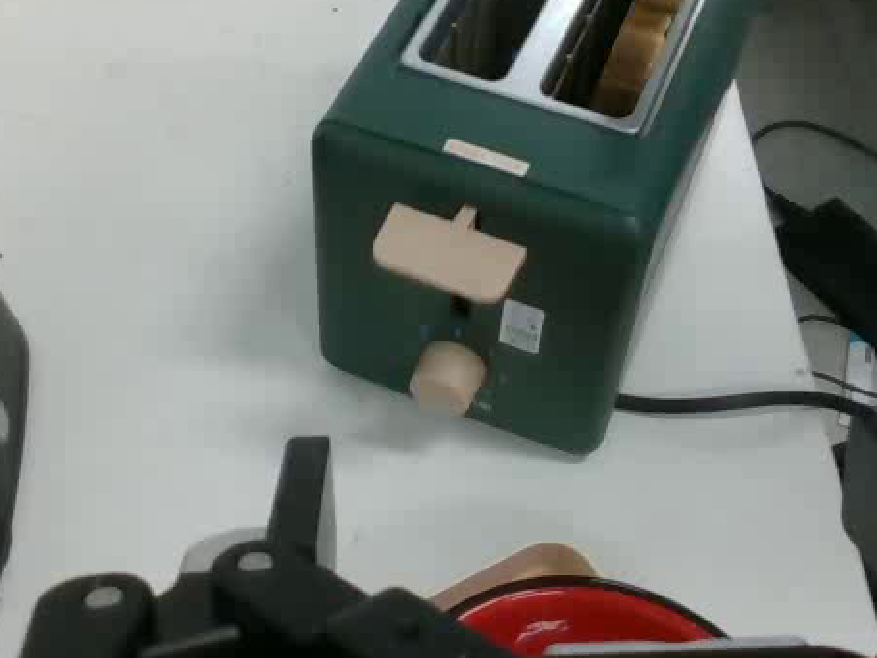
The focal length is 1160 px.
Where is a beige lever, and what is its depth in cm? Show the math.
Pixel: (437, 253)
Edges: (385, 223), (519, 271)
Apparent span = sqrt((519 - 385)^2 + (271 - 223)^2) = 142 px
True span ≈ 5.0 cm
Distance from the camera = focal length * true span / apparent span = 1160 * 5.0 / 142 = 40.8 cm
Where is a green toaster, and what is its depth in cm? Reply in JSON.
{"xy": [497, 214], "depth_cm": 40.4}
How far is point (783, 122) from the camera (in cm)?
143.3
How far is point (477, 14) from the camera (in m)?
0.50
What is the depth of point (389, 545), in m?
0.49
